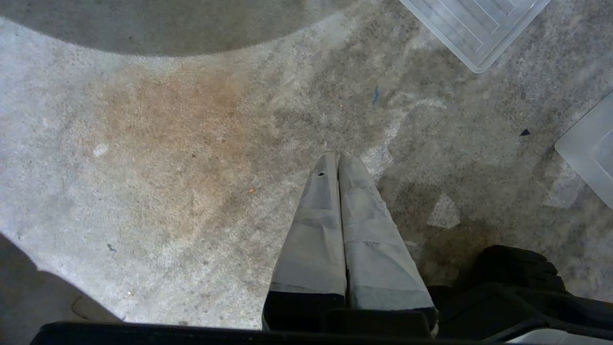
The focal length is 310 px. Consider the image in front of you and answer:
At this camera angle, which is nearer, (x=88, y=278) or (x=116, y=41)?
(x=116, y=41)

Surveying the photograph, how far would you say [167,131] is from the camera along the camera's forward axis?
502 mm

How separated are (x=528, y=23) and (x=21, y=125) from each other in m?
0.816

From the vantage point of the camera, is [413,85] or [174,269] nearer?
[413,85]

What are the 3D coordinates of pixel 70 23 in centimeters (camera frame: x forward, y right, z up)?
(47.0, -35.9, 23.7)

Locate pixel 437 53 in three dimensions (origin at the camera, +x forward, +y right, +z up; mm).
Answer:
(477, 204, 194)

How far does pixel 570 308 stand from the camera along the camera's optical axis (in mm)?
333

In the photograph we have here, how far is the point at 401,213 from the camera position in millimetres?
532

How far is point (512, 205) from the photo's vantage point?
0.532 metres

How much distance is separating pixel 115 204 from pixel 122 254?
0.303 feet

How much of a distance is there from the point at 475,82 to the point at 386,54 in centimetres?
15.0

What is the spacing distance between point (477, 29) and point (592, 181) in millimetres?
331

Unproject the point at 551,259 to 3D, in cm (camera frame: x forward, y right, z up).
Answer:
(55.0, 43.9, -14.4)

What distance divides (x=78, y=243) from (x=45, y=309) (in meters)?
0.153

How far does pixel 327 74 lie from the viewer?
484mm

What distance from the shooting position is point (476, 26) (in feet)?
1.527

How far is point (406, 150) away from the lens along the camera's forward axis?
0.513 metres

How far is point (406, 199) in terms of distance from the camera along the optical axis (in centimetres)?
52.7

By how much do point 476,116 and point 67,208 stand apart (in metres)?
0.702

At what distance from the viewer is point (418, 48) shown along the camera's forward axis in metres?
0.476

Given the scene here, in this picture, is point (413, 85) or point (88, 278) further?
point (88, 278)
